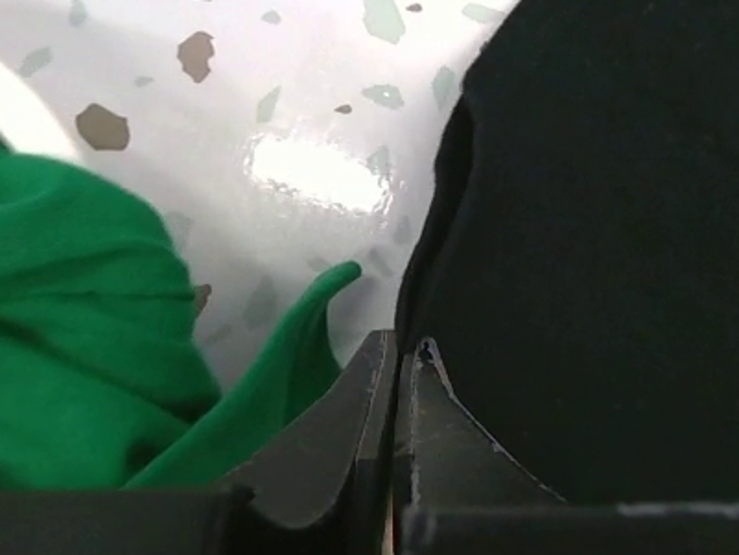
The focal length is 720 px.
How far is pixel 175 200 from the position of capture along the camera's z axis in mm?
240

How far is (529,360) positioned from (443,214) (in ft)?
0.179

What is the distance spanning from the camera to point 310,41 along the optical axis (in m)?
0.238

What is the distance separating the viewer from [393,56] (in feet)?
0.774

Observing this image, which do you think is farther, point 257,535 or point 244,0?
point 244,0

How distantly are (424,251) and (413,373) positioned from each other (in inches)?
4.75

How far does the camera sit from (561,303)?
228 millimetres

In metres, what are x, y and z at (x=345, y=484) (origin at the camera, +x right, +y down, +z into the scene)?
(-0.002, 0.021, 0.077)

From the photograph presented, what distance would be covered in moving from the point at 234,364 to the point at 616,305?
0.124 m

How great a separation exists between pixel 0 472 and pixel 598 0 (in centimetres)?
21.2

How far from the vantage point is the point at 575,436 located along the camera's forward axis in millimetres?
227

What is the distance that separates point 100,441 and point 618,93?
0.182 metres

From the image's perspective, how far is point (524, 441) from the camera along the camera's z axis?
22.8cm

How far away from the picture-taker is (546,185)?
22.9cm

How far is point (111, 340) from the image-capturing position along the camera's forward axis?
0.489 feet

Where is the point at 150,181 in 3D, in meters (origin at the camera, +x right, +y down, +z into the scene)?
(-0.071, -0.032, 0.241)

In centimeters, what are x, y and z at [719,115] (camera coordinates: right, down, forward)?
(11.6, -5.4, 22.5)

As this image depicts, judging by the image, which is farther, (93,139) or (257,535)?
(93,139)

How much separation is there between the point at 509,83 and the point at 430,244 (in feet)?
0.194

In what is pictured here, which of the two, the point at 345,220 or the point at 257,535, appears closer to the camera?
the point at 257,535

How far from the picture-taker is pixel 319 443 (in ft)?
0.297
